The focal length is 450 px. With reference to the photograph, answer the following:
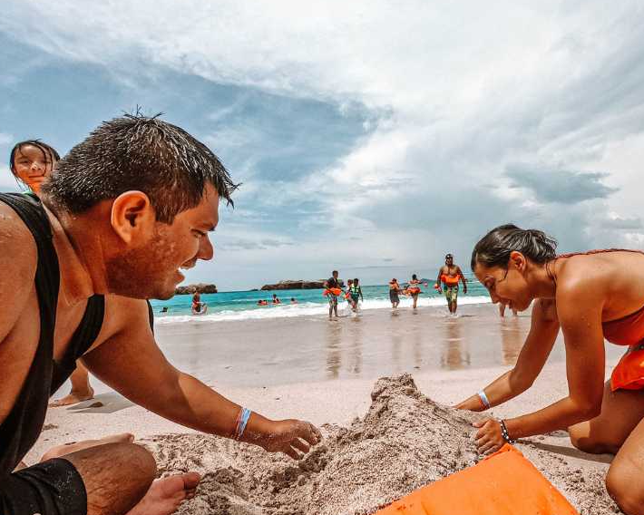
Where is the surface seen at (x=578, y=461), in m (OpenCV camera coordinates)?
(1.55, 1.23, 2.81)

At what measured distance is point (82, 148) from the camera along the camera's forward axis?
4.92ft

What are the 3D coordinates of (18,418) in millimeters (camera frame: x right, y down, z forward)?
(-851, 449, 1301)

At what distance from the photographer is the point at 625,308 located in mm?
2615

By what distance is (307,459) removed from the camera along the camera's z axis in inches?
104

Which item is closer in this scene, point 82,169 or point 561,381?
point 82,169

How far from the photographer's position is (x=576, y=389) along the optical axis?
2619mm

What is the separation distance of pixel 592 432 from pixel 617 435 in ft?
0.44

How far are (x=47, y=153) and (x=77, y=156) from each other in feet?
11.0

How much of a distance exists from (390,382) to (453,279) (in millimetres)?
11997

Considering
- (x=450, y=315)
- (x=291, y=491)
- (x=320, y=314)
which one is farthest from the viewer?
(x=320, y=314)

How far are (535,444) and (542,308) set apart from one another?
921 mm

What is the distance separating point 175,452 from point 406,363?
3.92 metres

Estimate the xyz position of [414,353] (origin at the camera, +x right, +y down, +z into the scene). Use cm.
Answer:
(143, 147, 710)

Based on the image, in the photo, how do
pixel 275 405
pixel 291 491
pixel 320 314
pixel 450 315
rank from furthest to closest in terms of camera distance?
pixel 320 314 > pixel 450 315 > pixel 275 405 > pixel 291 491

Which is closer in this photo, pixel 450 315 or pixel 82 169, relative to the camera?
pixel 82 169

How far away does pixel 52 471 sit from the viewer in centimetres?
187

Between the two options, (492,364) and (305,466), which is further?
(492,364)

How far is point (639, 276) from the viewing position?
8.43 feet

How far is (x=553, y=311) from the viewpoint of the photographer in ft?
10.6

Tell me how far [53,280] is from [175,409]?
1.20 m

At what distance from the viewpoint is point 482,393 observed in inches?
138

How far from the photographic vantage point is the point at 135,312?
217cm
